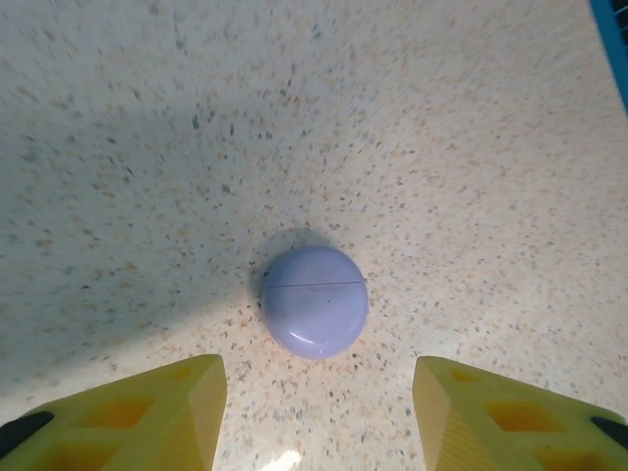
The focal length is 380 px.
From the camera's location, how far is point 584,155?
0.310m

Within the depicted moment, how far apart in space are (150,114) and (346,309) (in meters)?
0.117

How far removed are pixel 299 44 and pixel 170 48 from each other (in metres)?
0.066

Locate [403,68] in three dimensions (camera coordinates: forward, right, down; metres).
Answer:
(0.230, 0.054, -0.101)

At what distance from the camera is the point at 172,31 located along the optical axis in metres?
0.168

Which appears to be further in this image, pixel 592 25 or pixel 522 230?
pixel 592 25

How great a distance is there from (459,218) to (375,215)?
0.063 meters

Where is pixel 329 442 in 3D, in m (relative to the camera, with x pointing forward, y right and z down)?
(0.174, 0.007, 0.095)

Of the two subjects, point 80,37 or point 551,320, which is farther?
point 551,320

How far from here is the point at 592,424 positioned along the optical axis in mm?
61

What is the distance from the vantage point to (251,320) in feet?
0.545

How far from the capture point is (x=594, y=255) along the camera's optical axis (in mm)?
296

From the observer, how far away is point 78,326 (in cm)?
13.7

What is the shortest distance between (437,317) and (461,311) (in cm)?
1.9

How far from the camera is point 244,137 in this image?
0.177 metres

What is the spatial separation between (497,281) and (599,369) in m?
0.121

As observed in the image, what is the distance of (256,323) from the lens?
167 millimetres

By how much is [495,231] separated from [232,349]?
0.596 feet

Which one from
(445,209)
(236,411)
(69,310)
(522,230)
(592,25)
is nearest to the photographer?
(69,310)

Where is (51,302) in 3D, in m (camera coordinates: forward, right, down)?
(0.134, -0.093, 0.024)

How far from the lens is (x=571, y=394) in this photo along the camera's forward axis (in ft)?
0.848

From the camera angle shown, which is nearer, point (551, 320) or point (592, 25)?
point (551, 320)

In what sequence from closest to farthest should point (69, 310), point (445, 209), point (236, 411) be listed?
point (69, 310) < point (236, 411) < point (445, 209)
